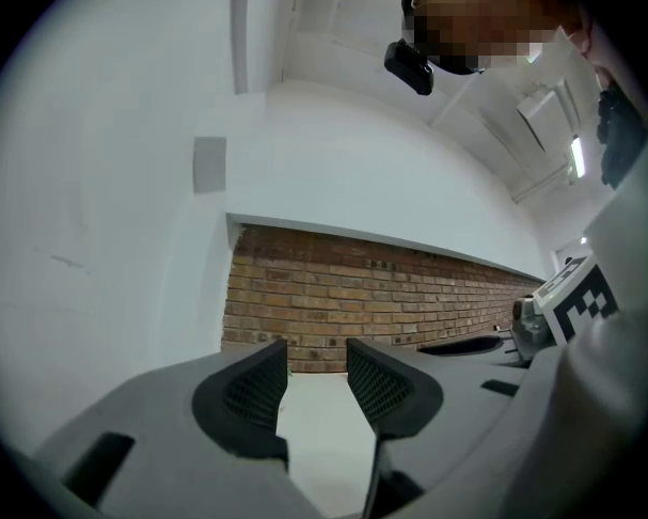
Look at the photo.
**Question:** what depth is the spot at pixel [424, 145] at
Answer in centimeters.
**Answer:** ~121.7 cm

**Question:** I want the one farther from the camera, the spot at pixel [389, 135] or the spot at pixel [263, 350].
**Answer:** The spot at pixel [389, 135]

**Question:** Report the point-to-point distance between the spot at pixel [389, 135] and the spot at pixel [278, 374]. Answer in centimeters.
**Answer:** ~160.5 cm

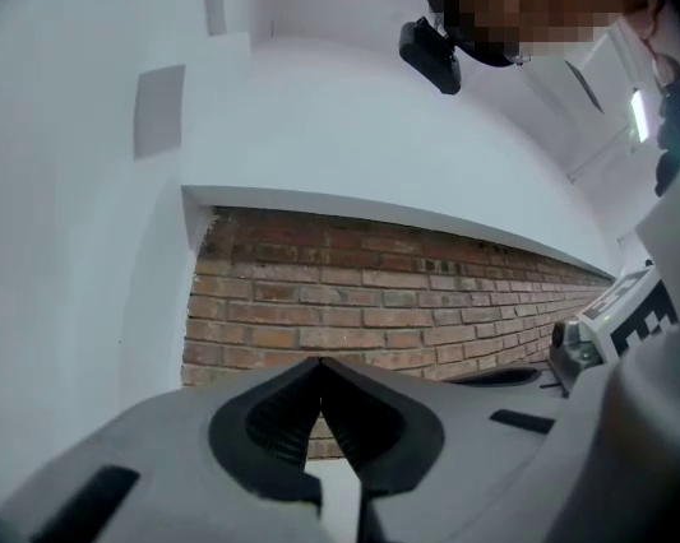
**Question:** what depth is the spot at pixel [156, 274] at
Answer in centimeters.
**Answer:** ~30.3 cm

**Question:** I want the one farther from the camera, the spot at pixel [466, 165] or the spot at pixel [264, 233].
**Answer:** The spot at pixel [466, 165]

**Question:** Report the point-to-point distance between the spot at pixel [264, 233] and the spot at pixel [299, 194]. Answer in centimeters.
**Answer:** ~17.4 cm

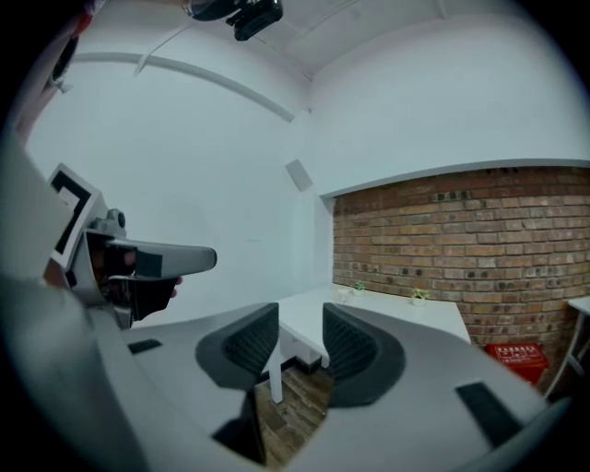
**Question:** what depth is the spot at pixel [351, 291] at
Answer in centimeters.
**Answer:** ~79.3 cm

**Question:** I want the one farther from the camera, the spot at pixel [203, 176] or the spot at pixel [288, 277].
**Answer:** The spot at pixel [288, 277]

**Question:** Report the point-to-point distance between the spot at pixel [351, 291] and the spot at pixel [338, 116]. Answer in centimeters.
**Answer:** ~131.4 cm

